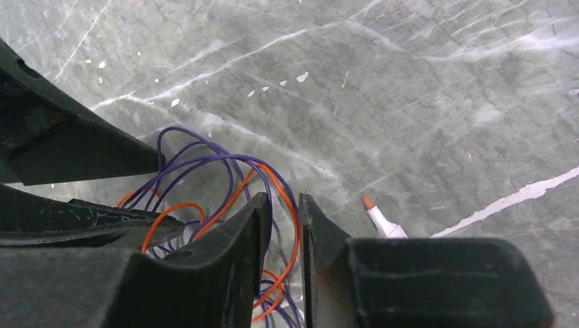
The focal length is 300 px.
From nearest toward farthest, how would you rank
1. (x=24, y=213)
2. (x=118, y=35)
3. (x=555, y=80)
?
(x=24, y=213), (x=555, y=80), (x=118, y=35)

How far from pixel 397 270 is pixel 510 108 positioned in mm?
128

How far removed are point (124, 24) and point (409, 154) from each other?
0.634 feet

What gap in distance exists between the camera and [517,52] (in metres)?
0.123

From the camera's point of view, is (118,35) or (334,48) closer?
(334,48)

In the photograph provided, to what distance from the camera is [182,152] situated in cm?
18.2

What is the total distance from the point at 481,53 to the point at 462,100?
2.1cm

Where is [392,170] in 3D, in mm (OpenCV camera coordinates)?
(47, 4, 142)

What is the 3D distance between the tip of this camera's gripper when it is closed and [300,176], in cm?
1.7

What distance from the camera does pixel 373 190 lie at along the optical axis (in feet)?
0.477

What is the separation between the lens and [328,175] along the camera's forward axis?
0.153 meters

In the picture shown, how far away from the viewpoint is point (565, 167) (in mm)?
120

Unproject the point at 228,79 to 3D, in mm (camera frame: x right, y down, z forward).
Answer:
(-38, -47, 168)

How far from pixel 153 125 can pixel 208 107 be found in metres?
0.042

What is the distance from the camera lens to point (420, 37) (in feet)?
0.442

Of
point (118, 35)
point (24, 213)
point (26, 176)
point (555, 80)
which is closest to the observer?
point (24, 213)

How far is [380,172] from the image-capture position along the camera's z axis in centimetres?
14.4

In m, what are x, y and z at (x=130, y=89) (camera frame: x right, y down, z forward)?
(-0.108, -0.048, 0.193)

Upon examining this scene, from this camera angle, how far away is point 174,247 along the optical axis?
0.187 m

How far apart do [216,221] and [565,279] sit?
0.169m

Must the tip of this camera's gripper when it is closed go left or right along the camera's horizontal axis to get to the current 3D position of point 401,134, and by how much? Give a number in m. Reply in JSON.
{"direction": "right", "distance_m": 0.056}

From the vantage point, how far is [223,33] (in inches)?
6.61

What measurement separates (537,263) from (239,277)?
5.14 inches

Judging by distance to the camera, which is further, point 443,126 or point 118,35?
point 118,35

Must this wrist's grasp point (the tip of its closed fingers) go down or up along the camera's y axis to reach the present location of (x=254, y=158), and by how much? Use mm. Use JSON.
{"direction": "up", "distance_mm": 21}

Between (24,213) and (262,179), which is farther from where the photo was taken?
(262,179)

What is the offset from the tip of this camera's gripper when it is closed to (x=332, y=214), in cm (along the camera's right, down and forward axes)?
(2.5, 0.8, 0.4)
